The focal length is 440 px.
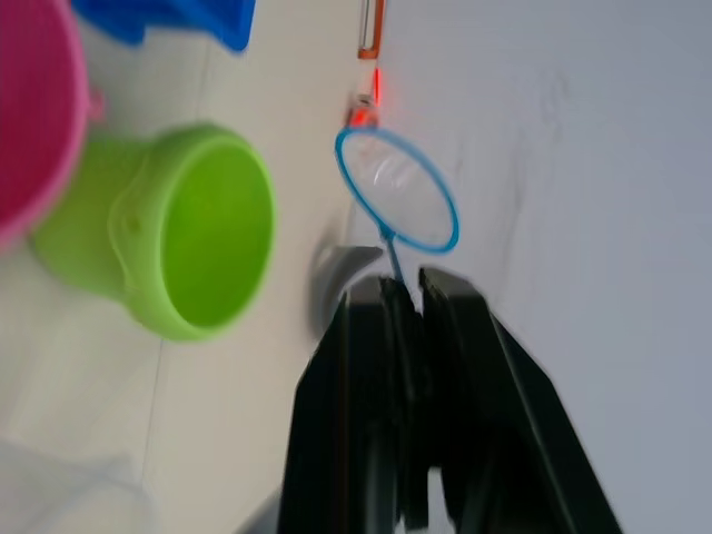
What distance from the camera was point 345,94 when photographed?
51.4cm

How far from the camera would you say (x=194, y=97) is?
0.28 metres

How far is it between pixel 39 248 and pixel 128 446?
5.89 inches

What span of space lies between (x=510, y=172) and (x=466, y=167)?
5.4 cm

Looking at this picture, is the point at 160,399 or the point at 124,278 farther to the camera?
the point at 160,399

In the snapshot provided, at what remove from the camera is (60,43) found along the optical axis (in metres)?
0.14

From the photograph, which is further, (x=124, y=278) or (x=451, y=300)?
(x=124, y=278)

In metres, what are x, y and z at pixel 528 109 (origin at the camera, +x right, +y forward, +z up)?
(0.211, 0.531, 0.188)

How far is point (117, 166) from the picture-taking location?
0.583 ft

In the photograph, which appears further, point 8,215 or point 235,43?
point 235,43

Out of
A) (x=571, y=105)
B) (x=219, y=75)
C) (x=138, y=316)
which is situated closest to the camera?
(x=138, y=316)

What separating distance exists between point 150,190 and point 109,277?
0.05 metres

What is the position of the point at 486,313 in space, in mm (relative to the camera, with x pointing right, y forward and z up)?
(21, 71, -8)

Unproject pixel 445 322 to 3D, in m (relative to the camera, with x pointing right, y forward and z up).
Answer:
(0.014, 0.068, -0.009)

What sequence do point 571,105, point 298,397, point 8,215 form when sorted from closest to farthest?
point 298,397 < point 8,215 < point 571,105

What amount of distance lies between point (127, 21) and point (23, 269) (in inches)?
5.16

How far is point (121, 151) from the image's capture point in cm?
18.2

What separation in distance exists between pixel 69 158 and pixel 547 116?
52.1 centimetres

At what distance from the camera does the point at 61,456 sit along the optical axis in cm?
23.6

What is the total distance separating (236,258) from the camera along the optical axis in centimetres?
23.8

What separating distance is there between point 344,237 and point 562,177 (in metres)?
0.28

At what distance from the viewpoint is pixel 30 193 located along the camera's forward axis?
14.3 centimetres

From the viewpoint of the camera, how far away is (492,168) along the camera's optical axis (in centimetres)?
55.1
